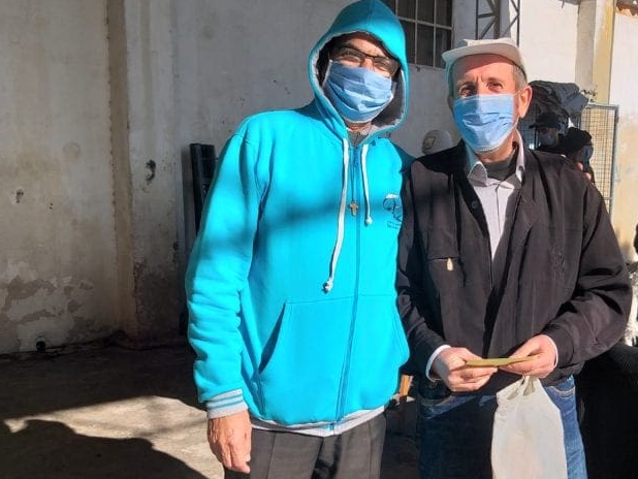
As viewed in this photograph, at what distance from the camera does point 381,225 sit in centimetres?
188

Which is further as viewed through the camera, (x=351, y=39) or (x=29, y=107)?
(x=29, y=107)

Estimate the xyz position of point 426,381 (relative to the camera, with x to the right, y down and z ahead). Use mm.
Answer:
(283, 372, 1894)

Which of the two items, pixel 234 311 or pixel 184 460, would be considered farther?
pixel 184 460

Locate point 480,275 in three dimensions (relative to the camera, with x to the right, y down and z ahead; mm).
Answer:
(411, 90, 1833)

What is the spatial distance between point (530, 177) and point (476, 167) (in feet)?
0.49

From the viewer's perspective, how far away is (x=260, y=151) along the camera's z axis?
5.85 feet

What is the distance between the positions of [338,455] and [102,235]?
473 cm

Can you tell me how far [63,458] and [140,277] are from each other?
2455 mm

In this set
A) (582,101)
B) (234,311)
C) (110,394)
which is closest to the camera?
(234,311)

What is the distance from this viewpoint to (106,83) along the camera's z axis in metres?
6.14

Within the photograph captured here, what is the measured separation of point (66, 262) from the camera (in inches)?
237

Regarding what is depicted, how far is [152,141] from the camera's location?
20.1ft

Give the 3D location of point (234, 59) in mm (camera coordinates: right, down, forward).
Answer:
(-726, -1582, 6669)

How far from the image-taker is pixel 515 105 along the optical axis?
194 centimetres

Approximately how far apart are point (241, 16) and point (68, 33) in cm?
148

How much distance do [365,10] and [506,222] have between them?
2.16 feet

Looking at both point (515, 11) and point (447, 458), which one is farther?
point (515, 11)

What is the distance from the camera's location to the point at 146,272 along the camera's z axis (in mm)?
6193

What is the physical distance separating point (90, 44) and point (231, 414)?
5004mm

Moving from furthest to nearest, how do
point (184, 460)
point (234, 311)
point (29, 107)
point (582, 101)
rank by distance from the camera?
point (582, 101), point (29, 107), point (184, 460), point (234, 311)

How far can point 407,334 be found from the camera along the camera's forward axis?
6.17ft

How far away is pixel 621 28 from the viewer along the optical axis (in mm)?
10297
